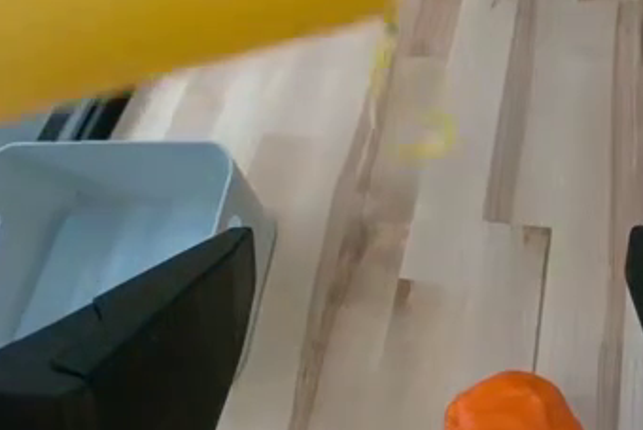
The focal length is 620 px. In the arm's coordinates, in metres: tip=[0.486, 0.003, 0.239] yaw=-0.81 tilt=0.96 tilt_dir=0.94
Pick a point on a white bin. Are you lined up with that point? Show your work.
White bin: at (84, 211)
Going straight down, the gripper lands at: (524, 423)
Offset right in the picture ~ -0.314 m
Offset up in the picture ~ 0.169 m
Picture right, in the arm's axes = (cos(yaw), sin(yaw)) = (cos(-0.81), sin(-0.81)) = (0.689, -0.724)
Picture up, in the arm's axes = (-sin(yaw), cos(yaw)) = (0.724, 0.689)
Move = offset right * picture right + offset up * picture up = -0.314 * (0.689, -0.724) + 0.169 * (0.724, 0.689) = (-0.094, 0.344) m
Target = tip + move = (0.486, 0.003) + (-0.094, 0.344) = (0.392, 0.347) m
Length of the move = sqrt((-0.094)**2 + 0.344**2) = 0.357 m
Lined up (within 0.02 m)? 0.357 >= 0.02, so no
